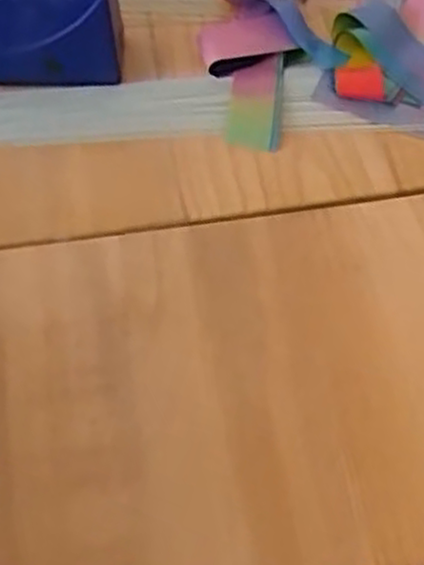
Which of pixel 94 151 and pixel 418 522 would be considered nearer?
pixel 418 522

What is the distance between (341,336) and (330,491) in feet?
0.40

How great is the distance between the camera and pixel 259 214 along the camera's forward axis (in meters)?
0.63

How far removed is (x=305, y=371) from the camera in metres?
0.56

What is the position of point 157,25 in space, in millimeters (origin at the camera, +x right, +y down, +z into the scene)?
(-51, -244, 728)

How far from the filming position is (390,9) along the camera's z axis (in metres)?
0.72

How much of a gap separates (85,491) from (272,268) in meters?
0.22

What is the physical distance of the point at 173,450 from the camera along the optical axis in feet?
1.73

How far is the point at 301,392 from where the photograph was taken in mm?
551

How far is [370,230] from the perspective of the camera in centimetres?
62.4

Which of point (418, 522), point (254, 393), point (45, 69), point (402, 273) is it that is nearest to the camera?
point (418, 522)

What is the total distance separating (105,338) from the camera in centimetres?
56.4

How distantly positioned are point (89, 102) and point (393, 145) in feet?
0.89

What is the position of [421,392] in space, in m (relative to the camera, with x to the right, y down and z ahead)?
(0.153, 0.080, 0.550)

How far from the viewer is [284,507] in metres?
0.51

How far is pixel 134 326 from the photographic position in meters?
0.57

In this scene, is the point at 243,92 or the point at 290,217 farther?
the point at 243,92

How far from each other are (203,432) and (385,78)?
1.216ft

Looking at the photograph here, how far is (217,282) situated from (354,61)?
0.868 feet

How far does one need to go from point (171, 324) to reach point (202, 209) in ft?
0.36

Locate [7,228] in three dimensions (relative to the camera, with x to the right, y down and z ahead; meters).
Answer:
(-0.164, -0.043, 0.614)

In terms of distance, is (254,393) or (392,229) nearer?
(254,393)

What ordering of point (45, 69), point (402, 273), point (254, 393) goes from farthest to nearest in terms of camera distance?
point (45, 69)
point (402, 273)
point (254, 393)
